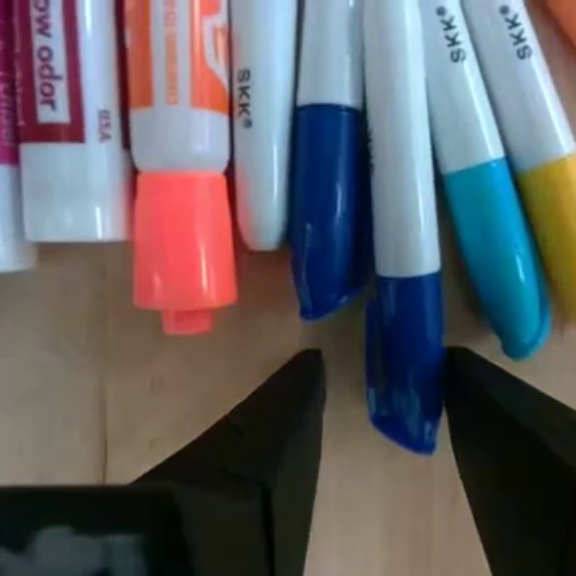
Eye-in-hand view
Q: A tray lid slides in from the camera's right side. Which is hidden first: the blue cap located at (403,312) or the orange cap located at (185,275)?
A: the blue cap
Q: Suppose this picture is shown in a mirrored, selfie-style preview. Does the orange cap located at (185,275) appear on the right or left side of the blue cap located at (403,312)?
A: right
